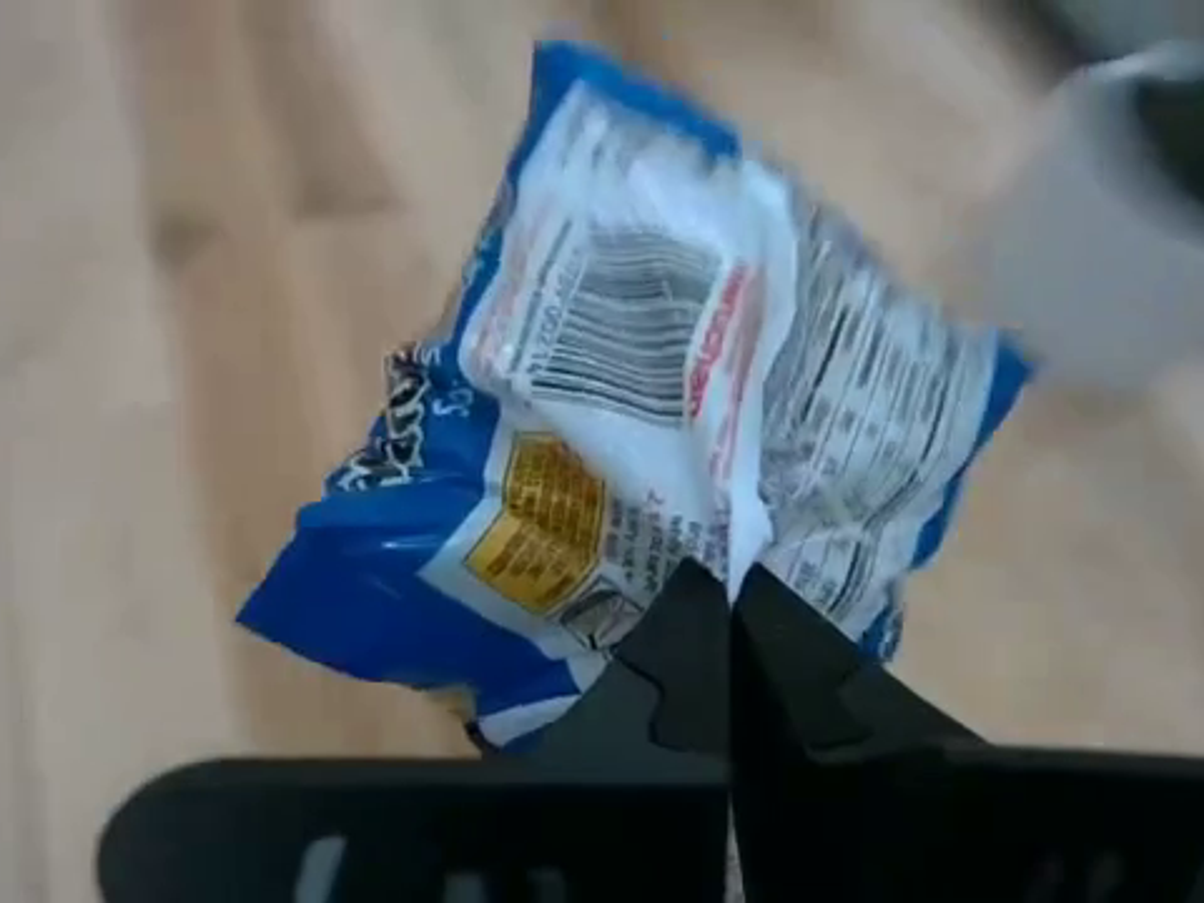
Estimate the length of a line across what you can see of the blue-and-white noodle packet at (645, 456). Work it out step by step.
True size ≈ 7.7 cm
Opposite edges: (424, 341), (897, 589)
Apparent size = √((897 - 424)² + (589 - 341)²) = 534 px
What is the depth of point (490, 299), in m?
0.11
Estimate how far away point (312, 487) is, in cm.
21.0
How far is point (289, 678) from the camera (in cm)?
19.2
